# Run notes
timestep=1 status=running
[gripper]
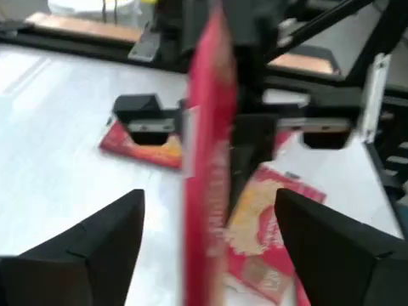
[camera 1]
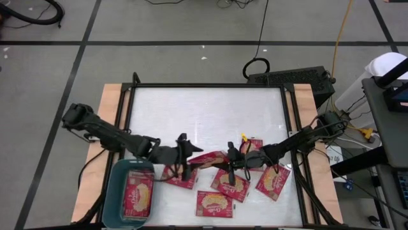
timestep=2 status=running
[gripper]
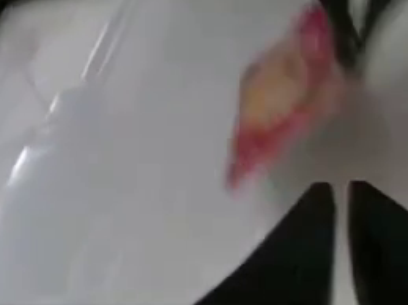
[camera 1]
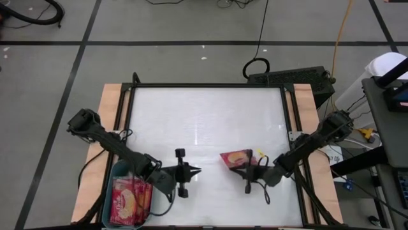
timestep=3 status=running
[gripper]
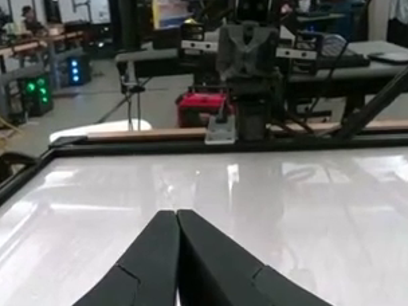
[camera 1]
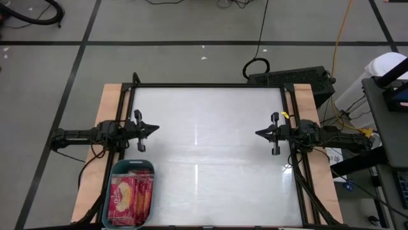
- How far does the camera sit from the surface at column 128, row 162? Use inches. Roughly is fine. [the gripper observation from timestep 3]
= 30
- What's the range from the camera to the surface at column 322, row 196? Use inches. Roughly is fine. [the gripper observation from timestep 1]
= 14
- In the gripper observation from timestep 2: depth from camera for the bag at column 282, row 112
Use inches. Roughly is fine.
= 10
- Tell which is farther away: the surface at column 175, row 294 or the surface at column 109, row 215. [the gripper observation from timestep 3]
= surface at column 109, row 215
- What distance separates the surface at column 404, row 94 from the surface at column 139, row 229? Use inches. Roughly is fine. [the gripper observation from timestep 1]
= 27
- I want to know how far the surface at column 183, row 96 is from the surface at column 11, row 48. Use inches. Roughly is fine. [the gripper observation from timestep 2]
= 12
